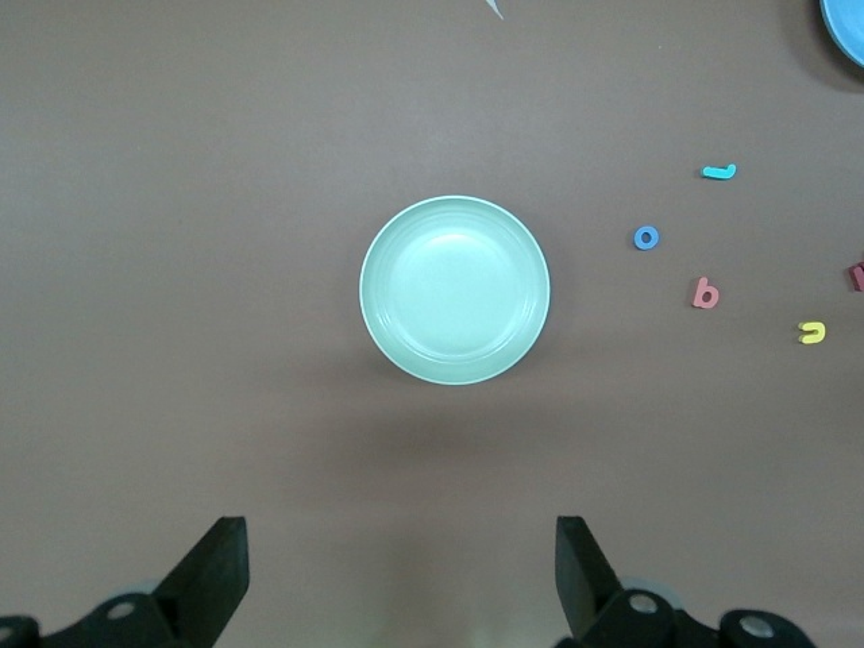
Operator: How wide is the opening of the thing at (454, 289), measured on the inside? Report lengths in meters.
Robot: 0.185 m
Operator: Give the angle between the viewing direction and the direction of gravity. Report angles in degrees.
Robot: 10 degrees
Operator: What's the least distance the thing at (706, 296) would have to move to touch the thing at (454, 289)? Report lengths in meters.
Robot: 0.159 m
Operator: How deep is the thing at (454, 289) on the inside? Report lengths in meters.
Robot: 0.020 m
